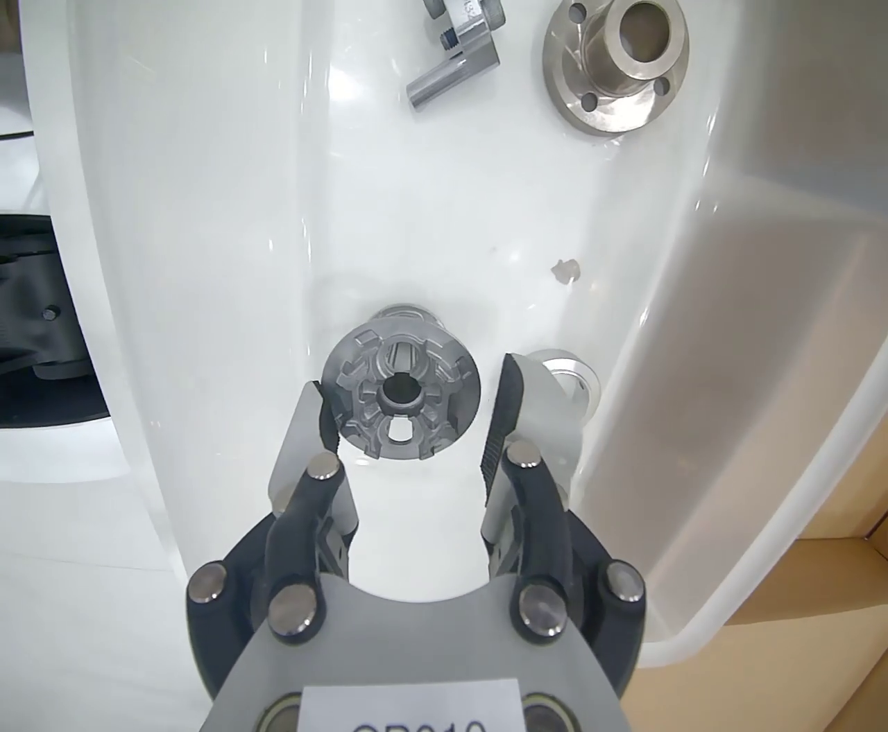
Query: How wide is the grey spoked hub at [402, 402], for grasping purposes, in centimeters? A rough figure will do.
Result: 5
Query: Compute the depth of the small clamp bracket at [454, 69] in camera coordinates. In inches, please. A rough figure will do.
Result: 5
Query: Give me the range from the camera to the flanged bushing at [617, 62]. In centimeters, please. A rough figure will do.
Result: 11
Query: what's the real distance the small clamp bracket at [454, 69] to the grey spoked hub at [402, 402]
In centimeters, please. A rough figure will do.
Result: 12
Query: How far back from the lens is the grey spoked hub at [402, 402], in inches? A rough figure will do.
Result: 5
